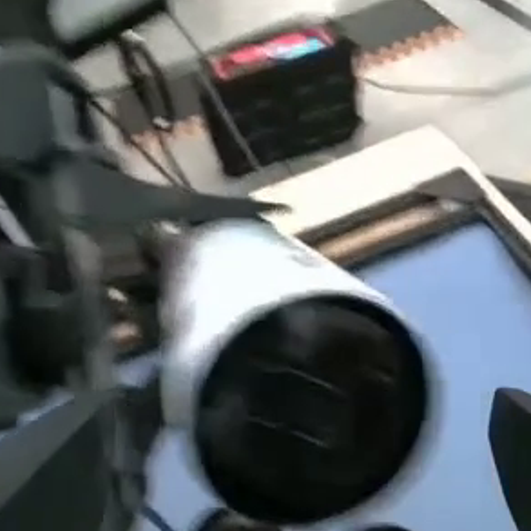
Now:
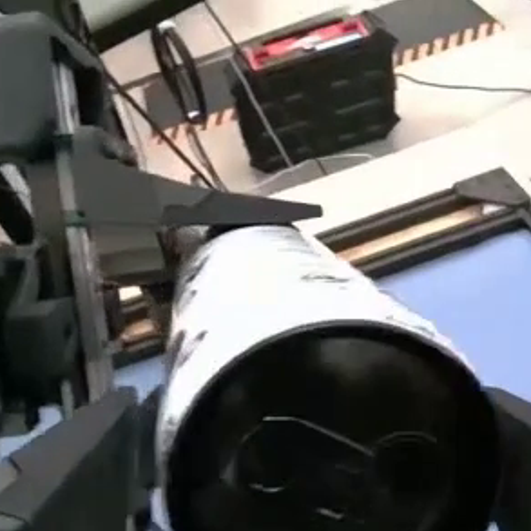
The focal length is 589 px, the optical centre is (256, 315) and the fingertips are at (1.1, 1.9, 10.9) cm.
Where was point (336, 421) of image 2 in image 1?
[317, 370]
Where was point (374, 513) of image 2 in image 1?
[345, 437]
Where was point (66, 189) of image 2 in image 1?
[67, 196]
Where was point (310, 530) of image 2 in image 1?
[299, 454]
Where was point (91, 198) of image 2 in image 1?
[95, 203]
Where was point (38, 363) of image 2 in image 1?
[51, 347]
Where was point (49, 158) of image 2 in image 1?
[47, 169]
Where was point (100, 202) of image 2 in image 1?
[103, 206]
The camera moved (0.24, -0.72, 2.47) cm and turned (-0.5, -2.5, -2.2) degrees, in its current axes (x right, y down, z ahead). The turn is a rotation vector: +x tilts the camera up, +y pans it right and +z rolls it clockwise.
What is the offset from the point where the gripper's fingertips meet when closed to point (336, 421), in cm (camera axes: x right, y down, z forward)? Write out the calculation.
Same point in image 1: (317, 370)
Lens distortion: small
Corrected for the turn = (317, 370) rotated by (0.5, 2.5, 2.2) degrees = (341, 368)
Parallax in y = 368 - 421 = -53 px
Pixels from centre = 368 - 315 = 53 px
Depth = (focal length × move down - pixels from centre × move ahead) / parallax = (589 × (-0.72) - 53 × 2.47) / (-53) = (-424.08 - 130.91) / (-53) = -554.99 / (-53) = 10.5 cm
Right of the camera = (x - centre x) × depth / focal length = (336 - 256) × 10.5 / 589 = 1.4 cm
Down from the camera = (y - centre y) × depth / focal length = (421 - 315) × 10.5 / 589 = 1.9 cm
From the fingertips = (right, down, depth) - fingertips = (1.4, 1.9, 10.5) - (1.1, 1.9, 10.9) = (0.3, 0.0, -0.4) cm
Would closing now pinch that exact spot? yes
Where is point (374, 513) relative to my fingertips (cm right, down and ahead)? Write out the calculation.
Same point in image 1: (345, 437)
Lens distortion: small
Corrected for the turn = (345, 437) rotated by (0.5, 2.5, 2.2) degrees = (367, 436)
Parallax in y = 436 - 513 = -77 px
Pixels from centre = 436 - 315 = 121 px
Depth = (focal length × move down - pixels from centre × move ahead) / parallax = (589 × (-0.72) - 121 × 2.47) / (-77) = (-424.08 - 298.87) / (-77) = -722.95 / (-77) = 9.4 cm
Right of the camera = (x - centre x) × depth / focal length = (374 - 256) × 9.4 / 589 = 1.9 cm
Down from the camera = (y - centre y) × depth / focal length = (513 - 315) × 9.4 / 589 = 3.2 cm
From the fingertips = (right, down, depth) - fingertips = (1.9, 3.2, 9.4) - (1.1, 1.9, 10.9) = (0.8, 1.3, -1.5) cm
Would closing now pinch that exact spot? yes
